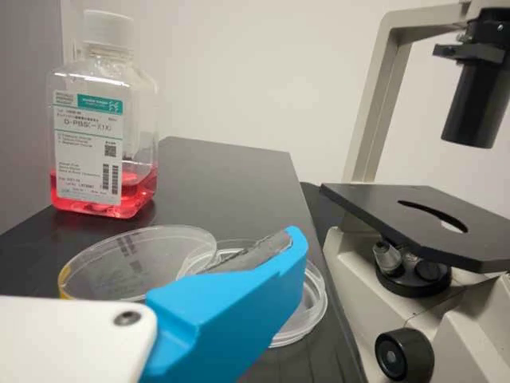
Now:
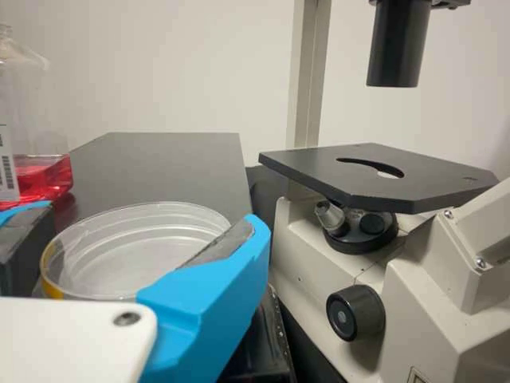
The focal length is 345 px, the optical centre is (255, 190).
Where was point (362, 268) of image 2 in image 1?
[413, 312]
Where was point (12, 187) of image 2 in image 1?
[115, 192]
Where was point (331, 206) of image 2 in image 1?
[390, 247]
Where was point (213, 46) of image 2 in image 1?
[272, 64]
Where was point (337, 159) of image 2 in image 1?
[399, 201]
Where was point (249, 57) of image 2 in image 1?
[304, 79]
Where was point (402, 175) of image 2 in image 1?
[465, 230]
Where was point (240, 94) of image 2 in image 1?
[289, 112]
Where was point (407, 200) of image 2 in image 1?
[477, 260]
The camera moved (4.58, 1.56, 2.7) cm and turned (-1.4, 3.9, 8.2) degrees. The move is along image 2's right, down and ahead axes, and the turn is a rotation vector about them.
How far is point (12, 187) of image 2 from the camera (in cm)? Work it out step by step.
Match in image 1: (115, 192)
Lens distortion: small
Without the rotation = (115, 192) rotated by (1.4, -3.9, -8.2) degrees = (88, 206)
Parallax in x = 88 - 12 = 76 px
Pixels from centre = 88 - 255 = -167 px
Depth = (focal length · move right - pixels from centre · move ahead) / parallax = (345 · 4.58 - (-167) · 2.7) / 76 = (1580.1 - (-450.9)) / 76 = 2031 / 76 = 26.7 cm
